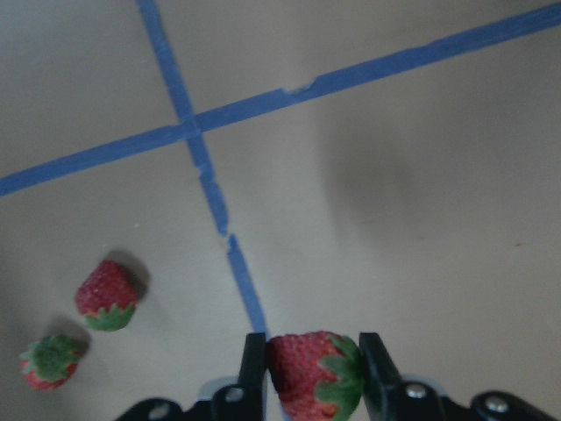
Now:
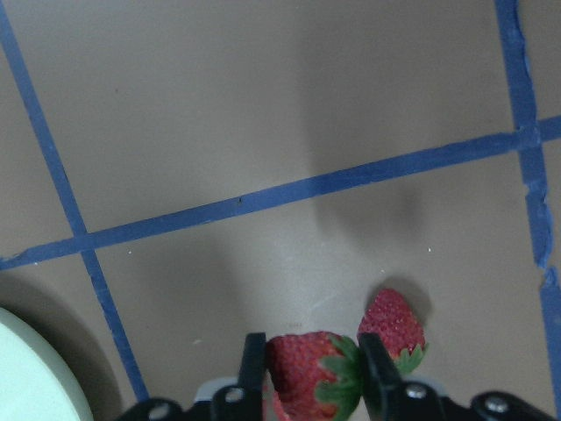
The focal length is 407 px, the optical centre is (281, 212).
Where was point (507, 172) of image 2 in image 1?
[181, 157]
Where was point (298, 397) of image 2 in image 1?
moved
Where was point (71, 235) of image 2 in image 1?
out of view
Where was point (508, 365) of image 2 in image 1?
[216, 319]
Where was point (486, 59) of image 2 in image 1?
[145, 64]
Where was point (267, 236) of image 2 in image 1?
[7, 221]
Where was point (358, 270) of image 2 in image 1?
[85, 246]
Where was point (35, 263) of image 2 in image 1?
out of view
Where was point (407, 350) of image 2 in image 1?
[104, 308]
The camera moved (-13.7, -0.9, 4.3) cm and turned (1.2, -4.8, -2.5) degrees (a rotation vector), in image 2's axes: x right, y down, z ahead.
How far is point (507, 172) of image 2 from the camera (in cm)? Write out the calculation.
In image 1: (181, 157)
Lens distortion: small
Corrected for the turn = (181, 157) rotated by (-1.2, 4.8, 2.5) degrees = (219, 163)
Shift in x = 219 - 507 = -288 px
Pixels from centre = 219 - 281 = -62 px
Depth = (focal length * move right - pixels from centre * move ahead) / shift = (407 * (-13.7) - (-62) * 4.3) / (-288) = (-5575.9 - (-266.6)) / (-288) = -5309.3 / (-288) = 18.4 cm
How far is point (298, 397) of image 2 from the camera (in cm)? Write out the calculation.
In image 1: it moved, so can't triangulate
Depth ≈ 12.7 cm
